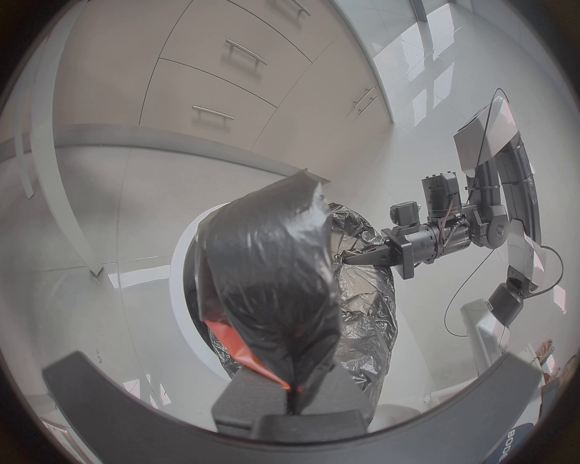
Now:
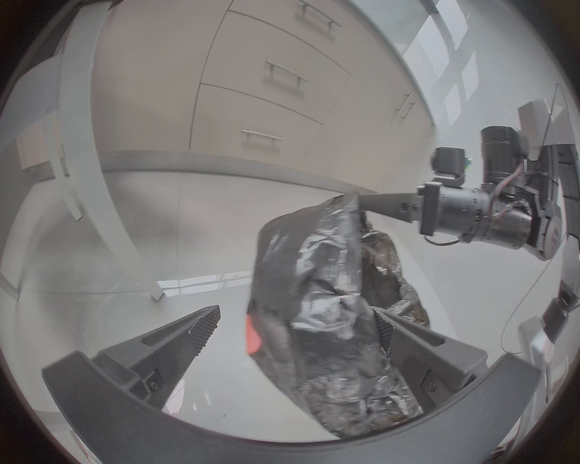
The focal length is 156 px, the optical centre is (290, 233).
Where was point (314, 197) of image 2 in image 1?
[261, 179]
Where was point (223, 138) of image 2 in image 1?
[174, 114]
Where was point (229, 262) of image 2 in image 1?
[169, 239]
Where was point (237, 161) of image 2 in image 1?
[187, 139]
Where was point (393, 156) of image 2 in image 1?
[347, 148]
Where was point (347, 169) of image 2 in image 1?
[300, 155]
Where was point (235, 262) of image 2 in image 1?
[175, 239]
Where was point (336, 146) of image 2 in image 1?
[289, 131]
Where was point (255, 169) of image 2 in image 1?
[205, 148]
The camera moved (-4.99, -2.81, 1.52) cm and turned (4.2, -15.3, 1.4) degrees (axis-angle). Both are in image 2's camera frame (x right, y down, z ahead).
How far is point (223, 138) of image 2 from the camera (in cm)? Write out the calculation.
In image 1: (174, 114)
Lens distortion: too large to triangulate
Depth by eye ≈ 45.1 cm
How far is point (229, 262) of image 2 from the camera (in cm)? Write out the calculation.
In image 1: (169, 239)
Lens distortion: too large to triangulate
Depth by eye ≈ 38.8 cm
